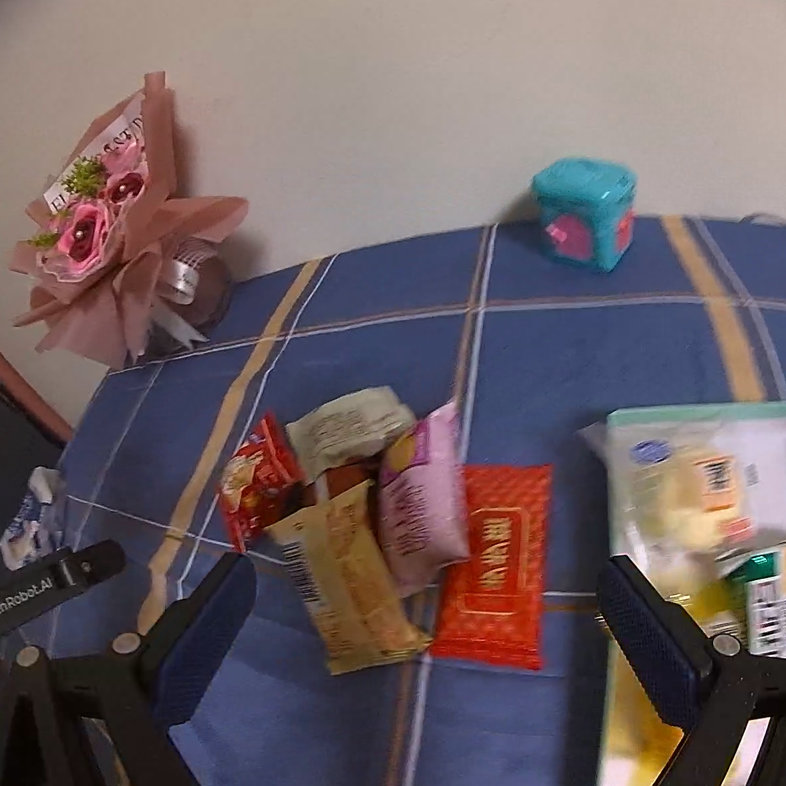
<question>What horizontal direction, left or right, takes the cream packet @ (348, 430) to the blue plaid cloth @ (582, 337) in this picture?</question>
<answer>right</answer>
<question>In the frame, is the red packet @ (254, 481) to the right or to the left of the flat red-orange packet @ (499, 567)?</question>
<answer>left</answer>
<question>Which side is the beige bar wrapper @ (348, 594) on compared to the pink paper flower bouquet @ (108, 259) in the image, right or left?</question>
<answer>right</answer>
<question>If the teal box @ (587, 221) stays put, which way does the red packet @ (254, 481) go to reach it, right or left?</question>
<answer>right</answer>
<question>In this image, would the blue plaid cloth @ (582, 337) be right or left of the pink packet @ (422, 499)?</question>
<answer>right</answer>
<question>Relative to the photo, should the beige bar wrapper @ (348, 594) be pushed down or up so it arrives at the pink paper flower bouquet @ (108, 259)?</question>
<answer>up</answer>
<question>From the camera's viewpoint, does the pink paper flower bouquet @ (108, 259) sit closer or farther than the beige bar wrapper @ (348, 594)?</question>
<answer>farther</answer>
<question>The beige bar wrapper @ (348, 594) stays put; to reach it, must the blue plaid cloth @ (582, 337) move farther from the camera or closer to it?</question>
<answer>closer</answer>
